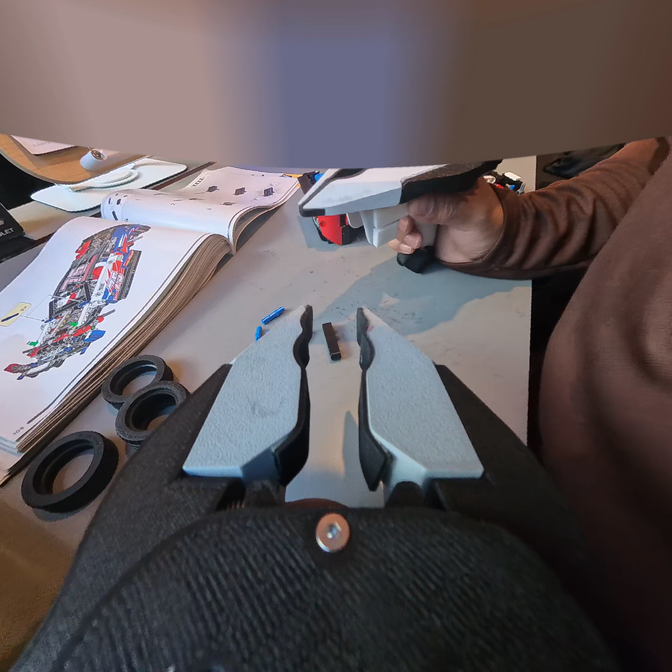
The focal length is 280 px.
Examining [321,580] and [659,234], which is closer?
[321,580]

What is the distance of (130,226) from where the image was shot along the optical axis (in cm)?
31.5

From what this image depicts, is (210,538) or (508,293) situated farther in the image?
(508,293)

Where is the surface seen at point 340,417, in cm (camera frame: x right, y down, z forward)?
(0.3, 5.5, 19.1)

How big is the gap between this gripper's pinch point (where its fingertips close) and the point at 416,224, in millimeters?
142

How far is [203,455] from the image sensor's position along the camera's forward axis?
0.067 m

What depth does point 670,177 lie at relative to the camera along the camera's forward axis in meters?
0.155

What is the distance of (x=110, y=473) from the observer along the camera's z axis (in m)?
0.170

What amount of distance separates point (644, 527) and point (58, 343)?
0.378m

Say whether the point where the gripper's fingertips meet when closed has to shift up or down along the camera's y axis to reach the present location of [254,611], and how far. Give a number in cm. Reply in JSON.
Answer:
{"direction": "down", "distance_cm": 5.5}

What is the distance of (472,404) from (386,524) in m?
0.044

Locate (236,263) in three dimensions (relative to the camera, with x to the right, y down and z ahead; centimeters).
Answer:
(-11.4, -8.3, 32.4)

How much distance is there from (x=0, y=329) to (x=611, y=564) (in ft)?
1.509

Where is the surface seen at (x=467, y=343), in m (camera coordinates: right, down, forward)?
(0.107, 0.006, 0.229)

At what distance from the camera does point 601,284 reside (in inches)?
6.61

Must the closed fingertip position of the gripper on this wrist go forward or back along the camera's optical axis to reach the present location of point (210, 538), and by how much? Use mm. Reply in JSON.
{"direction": "back", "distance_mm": 103}

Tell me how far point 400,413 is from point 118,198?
0.454 m

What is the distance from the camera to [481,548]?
0.048m

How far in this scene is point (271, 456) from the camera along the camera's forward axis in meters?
0.067

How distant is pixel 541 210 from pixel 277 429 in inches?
12.13

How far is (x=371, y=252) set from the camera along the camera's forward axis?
326 mm

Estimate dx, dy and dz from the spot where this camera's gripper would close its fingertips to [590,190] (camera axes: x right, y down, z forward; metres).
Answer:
(0.237, -0.120, 0.109)

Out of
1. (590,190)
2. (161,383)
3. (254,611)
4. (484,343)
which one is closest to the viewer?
(254,611)

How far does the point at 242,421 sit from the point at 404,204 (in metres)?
0.191

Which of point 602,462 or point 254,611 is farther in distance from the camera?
point 602,462

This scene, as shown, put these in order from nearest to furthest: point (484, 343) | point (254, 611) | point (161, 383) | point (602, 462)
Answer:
point (254, 611), point (602, 462), point (161, 383), point (484, 343)

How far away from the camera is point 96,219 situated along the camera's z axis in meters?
0.332
